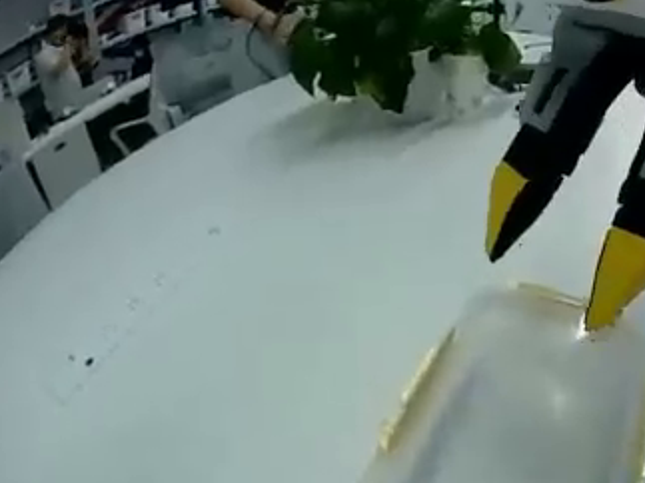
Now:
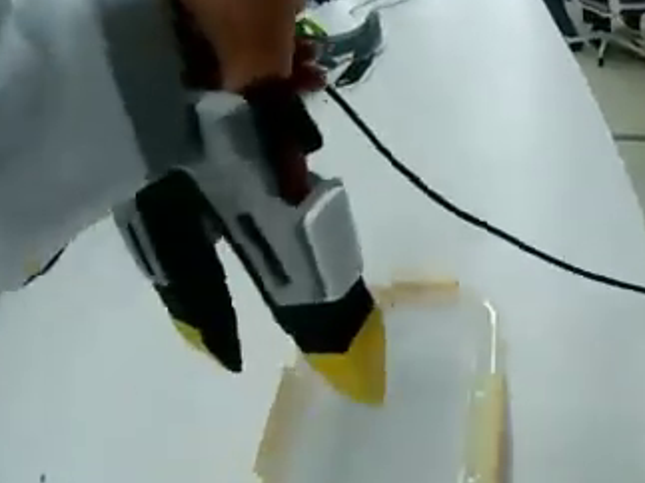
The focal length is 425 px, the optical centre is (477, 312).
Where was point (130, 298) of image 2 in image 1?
[256, 220]
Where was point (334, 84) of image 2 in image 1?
[510, 105]
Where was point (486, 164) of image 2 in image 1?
out of view
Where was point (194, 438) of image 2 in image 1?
[296, 380]
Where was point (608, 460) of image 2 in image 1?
out of view
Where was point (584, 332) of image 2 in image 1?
out of view
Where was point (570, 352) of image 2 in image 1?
out of view
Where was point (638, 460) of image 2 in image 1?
out of view
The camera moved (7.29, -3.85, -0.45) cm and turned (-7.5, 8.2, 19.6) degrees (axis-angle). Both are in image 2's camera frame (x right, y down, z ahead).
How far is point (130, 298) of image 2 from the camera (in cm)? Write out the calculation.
Same point in image 1: (256, 220)
Lens distortion: too large to triangulate
Depth ~ 37.4 cm
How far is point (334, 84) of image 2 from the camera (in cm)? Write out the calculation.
Same point in image 1: (510, 105)
Lens distortion: too large to triangulate
Depth ~ 63.1 cm
